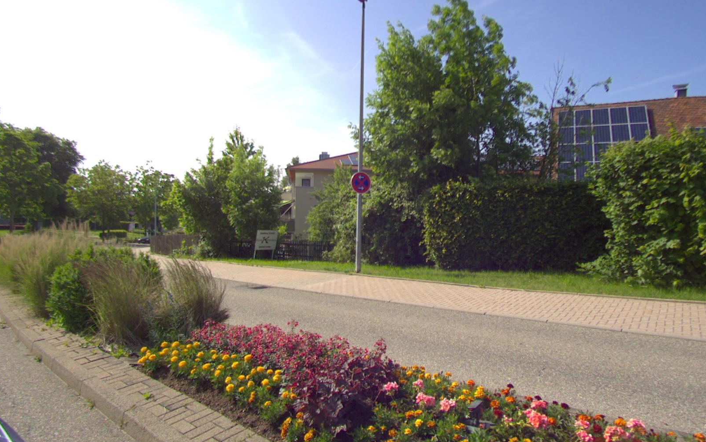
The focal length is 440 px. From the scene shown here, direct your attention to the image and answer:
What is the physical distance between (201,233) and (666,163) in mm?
18714

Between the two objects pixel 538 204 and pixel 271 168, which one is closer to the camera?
pixel 538 204

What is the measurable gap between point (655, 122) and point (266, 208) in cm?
2441

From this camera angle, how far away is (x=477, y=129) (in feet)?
41.0

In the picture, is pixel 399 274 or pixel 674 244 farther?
pixel 399 274

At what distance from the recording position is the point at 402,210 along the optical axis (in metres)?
14.2

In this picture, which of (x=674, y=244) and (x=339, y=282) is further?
(x=339, y=282)

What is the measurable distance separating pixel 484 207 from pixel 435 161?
217cm

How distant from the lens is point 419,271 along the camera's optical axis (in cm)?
1281

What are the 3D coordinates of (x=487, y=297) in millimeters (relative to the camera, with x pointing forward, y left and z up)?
(8993, -2748, -1521)

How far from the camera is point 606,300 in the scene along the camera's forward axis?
319 inches

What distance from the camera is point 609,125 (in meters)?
27.8

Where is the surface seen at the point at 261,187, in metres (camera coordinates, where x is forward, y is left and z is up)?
(19.64, 4.07, 1.44)

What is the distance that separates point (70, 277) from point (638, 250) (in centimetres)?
994

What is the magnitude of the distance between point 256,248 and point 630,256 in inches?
576

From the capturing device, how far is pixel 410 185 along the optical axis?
1442 centimetres

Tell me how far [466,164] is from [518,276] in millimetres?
4031

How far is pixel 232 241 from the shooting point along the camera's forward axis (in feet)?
65.6

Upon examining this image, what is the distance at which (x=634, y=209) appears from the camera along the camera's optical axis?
873 cm

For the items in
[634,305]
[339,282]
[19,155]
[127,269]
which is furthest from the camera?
[19,155]

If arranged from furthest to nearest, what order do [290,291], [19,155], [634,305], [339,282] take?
[19,155] > [339,282] > [290,291] > [634,305]

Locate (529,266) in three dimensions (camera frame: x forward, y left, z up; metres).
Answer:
(11.17, -4.51, -1.12)

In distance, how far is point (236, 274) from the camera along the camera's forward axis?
15.1 meters
